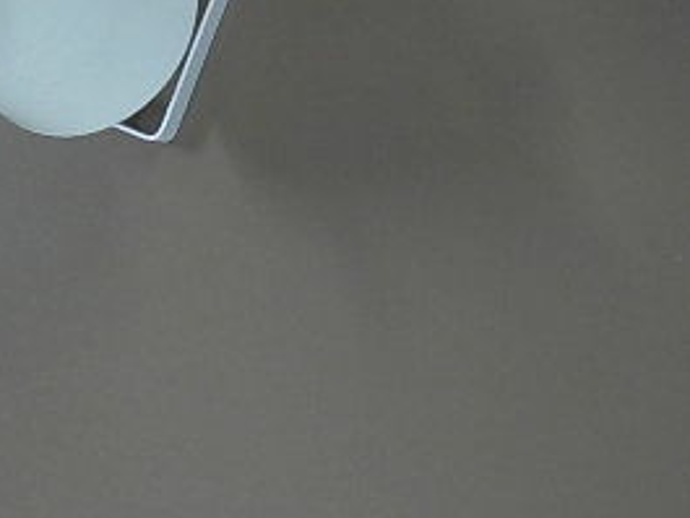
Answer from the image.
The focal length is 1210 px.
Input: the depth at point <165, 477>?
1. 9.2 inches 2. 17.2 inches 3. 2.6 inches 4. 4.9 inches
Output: 2
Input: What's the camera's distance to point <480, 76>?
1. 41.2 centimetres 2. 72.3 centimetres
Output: 1
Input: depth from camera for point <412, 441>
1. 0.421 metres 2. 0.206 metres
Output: 1
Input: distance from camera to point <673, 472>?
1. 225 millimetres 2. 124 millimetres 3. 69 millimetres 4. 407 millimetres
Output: 4
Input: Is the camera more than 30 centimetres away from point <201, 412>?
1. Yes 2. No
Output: 1
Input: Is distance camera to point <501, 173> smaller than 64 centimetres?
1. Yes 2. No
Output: 1
